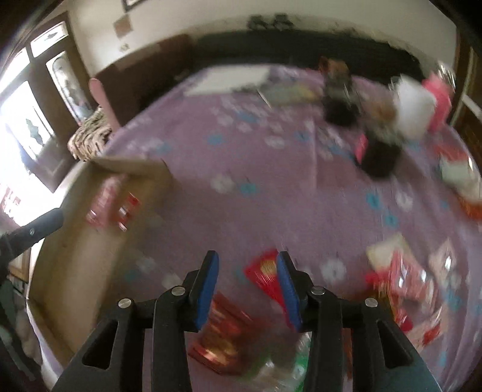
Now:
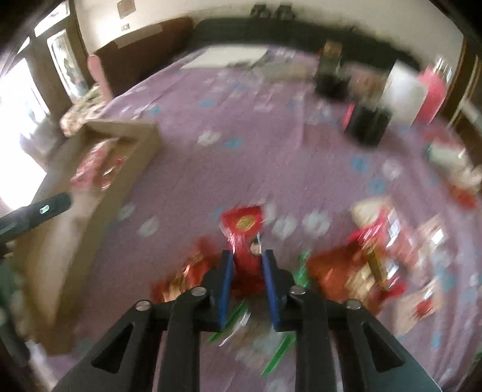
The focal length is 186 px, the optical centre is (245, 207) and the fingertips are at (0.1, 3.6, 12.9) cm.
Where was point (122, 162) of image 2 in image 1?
[136, 204]
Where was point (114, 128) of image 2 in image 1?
[122, 166]
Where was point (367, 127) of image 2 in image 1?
[380, 157]
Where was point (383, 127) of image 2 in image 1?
[395, 154]
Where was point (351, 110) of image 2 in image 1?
[363, 141]
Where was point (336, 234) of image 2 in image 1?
[353, 277]
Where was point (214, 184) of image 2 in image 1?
[234, 232]
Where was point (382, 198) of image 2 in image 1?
[395, 237]
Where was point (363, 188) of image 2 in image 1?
[379, 225]
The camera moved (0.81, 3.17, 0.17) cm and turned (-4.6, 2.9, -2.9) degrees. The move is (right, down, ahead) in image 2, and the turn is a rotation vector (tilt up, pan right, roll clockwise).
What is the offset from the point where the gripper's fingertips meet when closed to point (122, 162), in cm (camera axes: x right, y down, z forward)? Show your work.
In image 1: (136, 204)
Lens distortion: too large to triangulate
Estimated depth ~ 14.8 cm
Right of the camera ~ -11.9 cm
Down from the camera ~ -4.3 cm
Offset = (right, down, depth) - fingertips = (-11.9, -4.3, 14.8) - (0.1, 3.6, 12.9) = (-12.0, -7.9, 1.9) cm
Between the fingers? no
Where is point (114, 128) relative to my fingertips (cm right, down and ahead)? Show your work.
In image 1: (122, 166)
Lens distortion: too large to triangulate
Estimated depth ~ 19.4 cm
Right of the camera ~ -18.3 cm
Down from the camera ~ -11.0 cm
Offset = (right, down, depth) - fingertips = (-18.3, -11.0, 19.4) - (0.1, 3.6, 12.9) = (-18.4, -14.6, 6.5) cm
Between the fingers? no
